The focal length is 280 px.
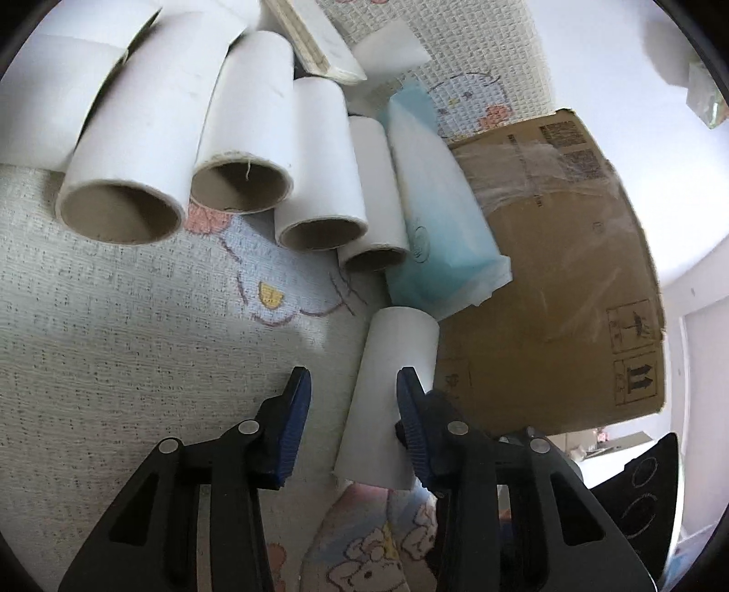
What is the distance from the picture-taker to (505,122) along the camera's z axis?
26.4cm

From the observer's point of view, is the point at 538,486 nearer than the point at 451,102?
Yes

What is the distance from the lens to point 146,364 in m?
0.07

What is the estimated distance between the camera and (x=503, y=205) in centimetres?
17.1

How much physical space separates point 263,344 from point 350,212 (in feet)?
0.22

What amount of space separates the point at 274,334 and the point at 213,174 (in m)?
0.07

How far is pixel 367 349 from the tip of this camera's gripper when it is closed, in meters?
0.03

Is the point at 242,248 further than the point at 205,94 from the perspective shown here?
Yes

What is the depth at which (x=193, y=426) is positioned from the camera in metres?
0.08

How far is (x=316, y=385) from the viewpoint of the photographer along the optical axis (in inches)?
5.20

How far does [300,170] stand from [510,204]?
0.15 meters

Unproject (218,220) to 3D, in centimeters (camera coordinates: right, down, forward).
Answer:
(-5.9, -3.5, 10.4)

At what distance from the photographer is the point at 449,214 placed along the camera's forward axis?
14.4cm

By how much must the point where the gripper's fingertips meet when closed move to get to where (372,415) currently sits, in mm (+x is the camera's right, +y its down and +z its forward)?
(7, 20, -3)

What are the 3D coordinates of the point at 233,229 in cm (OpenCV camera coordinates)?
(-5.4, -3.1, 11.0)

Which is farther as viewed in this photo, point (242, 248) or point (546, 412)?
point (546, 412)

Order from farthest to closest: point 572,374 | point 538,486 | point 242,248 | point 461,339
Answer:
point 461,339, point 572,374, point 242,248, point 538,486

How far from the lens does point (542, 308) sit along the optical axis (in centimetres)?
15.3

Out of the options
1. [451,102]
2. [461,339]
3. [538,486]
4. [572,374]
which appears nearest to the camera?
[538,486]

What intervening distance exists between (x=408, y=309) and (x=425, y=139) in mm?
118

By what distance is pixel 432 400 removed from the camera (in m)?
0.09

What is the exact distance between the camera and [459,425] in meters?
0.08

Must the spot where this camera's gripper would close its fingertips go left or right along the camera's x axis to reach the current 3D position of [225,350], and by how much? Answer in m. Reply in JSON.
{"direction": "left", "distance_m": 0.051}

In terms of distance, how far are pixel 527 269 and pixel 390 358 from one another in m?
0.11

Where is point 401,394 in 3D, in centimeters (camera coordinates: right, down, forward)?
(1.8, 3.8, 11.1)

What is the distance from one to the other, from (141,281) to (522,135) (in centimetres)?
25.5

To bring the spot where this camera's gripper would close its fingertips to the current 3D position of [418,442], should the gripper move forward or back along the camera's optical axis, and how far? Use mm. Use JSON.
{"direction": "back", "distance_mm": 49}
